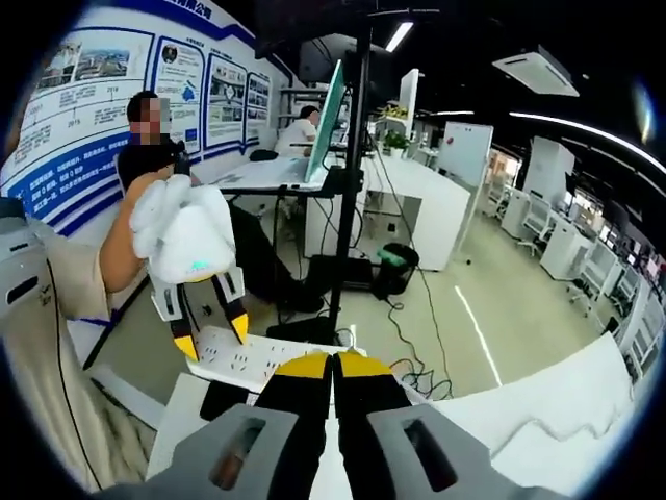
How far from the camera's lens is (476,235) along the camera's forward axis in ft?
8.586

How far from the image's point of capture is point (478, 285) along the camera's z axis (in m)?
1.658

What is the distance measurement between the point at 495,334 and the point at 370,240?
1.438 metres

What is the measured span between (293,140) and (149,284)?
1.961 m

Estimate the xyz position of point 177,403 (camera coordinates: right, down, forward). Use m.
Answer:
(-0.183, 0.178, 0.162)

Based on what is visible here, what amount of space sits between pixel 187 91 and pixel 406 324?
2548mm

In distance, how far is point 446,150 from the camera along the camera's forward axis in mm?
2043

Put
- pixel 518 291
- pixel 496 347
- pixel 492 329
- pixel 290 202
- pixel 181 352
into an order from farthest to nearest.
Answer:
pixel 290 202, pixel 518 291, pixel 492 329, pixel 496 347, pixel 181 352

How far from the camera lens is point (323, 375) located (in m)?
0.082

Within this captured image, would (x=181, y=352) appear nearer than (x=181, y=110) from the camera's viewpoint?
Yes

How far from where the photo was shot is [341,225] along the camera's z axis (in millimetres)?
650

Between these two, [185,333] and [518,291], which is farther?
[518,291]

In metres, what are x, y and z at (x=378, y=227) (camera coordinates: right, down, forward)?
(0.502, -0.281, 2.360)

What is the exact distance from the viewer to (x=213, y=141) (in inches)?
75.36

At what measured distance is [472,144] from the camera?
155.2 centimetres

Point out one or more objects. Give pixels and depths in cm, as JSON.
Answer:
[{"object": "black bin", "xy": [395, 269], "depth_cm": 137.4}, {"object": "black pole", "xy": [349, 198], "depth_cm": 59.4}, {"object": "strip", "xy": [276, 356], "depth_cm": 24.1}]

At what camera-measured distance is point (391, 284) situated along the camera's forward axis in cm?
146.6

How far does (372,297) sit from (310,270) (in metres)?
0.480
